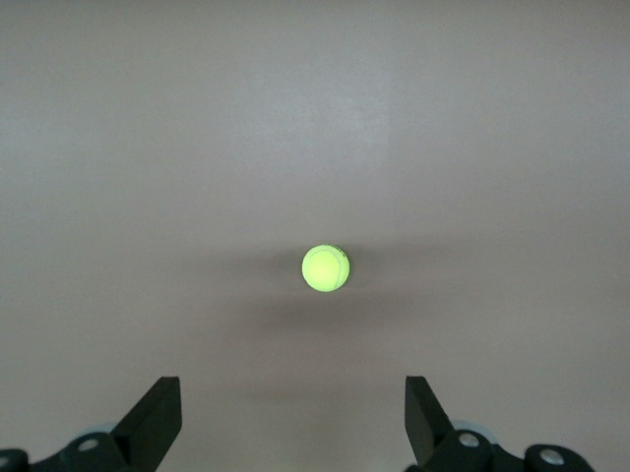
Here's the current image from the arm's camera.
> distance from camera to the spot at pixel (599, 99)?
511 millimetres
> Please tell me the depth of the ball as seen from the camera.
485 millimetres
